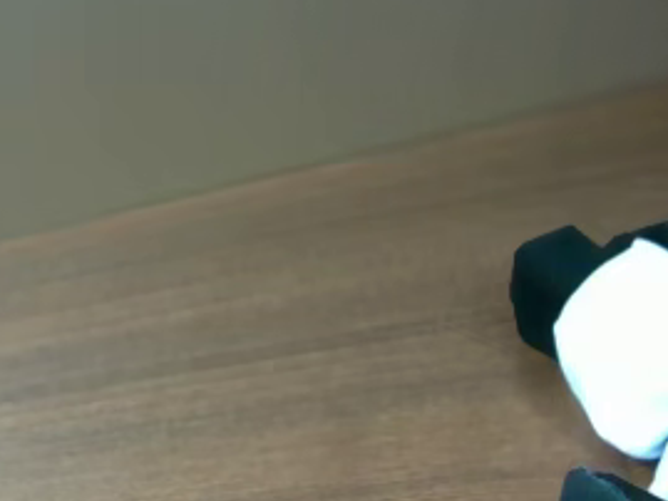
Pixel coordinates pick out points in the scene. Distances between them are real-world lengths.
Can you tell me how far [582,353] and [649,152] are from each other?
0.756 ft

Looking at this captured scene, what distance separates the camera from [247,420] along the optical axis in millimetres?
394

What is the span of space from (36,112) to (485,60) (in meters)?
0.335

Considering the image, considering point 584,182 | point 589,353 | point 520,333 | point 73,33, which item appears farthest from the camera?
point 73,33

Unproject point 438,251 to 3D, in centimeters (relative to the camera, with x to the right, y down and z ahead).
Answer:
(5.8, 0.0, 48.8)

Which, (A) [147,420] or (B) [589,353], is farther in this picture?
(A) [147,420]

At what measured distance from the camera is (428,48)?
58.3 centimetres

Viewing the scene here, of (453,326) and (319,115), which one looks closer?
(453,326)

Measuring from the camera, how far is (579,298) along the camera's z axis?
356mm

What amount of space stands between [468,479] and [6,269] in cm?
41.2

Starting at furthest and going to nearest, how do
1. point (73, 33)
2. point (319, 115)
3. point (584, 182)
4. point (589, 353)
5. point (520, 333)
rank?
point (319, 115) → point (73, 33) → point (584, 182) → point (520, 333) → point (589, 353)

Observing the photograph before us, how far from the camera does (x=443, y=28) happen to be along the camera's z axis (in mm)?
576

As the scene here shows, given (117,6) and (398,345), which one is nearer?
(398,345)

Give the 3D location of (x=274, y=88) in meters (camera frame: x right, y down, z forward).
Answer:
(-0.045, -0.120, 0.592)

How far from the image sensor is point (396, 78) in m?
0.595

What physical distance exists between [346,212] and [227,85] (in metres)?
0.133

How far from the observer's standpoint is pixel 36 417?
1.410 feet

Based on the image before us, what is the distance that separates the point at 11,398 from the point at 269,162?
0.888 feet

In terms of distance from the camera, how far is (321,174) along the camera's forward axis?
61.4 cm

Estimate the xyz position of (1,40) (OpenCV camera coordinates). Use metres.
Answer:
(-0.245, -0.155, 0.558)

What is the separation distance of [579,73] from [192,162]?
0.942 feet

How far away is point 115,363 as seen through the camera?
459 mm

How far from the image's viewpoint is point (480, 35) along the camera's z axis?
0.581 meters
